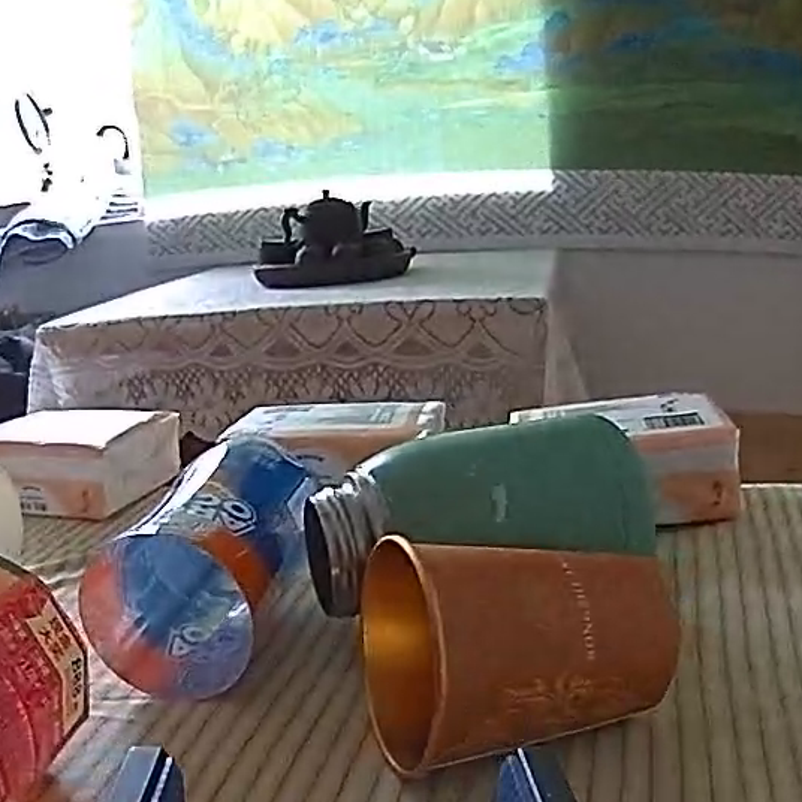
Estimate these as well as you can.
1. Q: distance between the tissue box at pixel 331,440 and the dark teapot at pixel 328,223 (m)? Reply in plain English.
Looks like 0.99 meters.
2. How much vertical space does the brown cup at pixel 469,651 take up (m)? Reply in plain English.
I'd say 0.07 meters.
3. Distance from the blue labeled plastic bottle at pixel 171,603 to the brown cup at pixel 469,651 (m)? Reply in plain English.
My estimate is 0.12 meters.
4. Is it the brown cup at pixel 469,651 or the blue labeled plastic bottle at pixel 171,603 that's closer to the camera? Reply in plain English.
the brown cup
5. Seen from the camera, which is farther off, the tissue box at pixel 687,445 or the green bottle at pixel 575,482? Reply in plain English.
The tissue box sits farther back.
